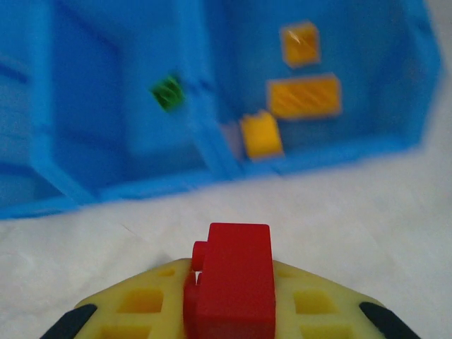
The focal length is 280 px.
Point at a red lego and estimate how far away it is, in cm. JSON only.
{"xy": [231, 305], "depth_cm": 6.5}
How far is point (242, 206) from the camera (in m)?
0.296
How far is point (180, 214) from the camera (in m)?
0.316
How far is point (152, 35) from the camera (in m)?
0.352
